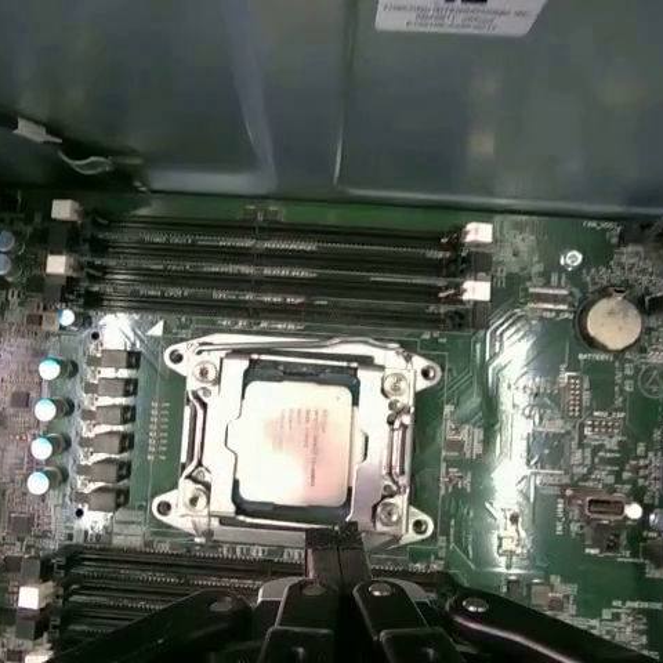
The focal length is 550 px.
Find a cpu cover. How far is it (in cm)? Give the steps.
Location: (377, 439)
Edge pixels: (183, 434), (411, 445)
Size in the image = sqrt((411 - 183)^2 + (445 - 434)^2) = 228 px
Actual size: about 8.2 cm
Depth = focal length * actual size / size in the image = 550 * 8.2 / 228 = 19.8 cm
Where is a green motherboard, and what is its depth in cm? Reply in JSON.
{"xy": [526, 457], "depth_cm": 20.1}
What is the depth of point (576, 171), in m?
0.173
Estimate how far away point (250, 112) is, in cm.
15.0
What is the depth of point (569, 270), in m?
0.206
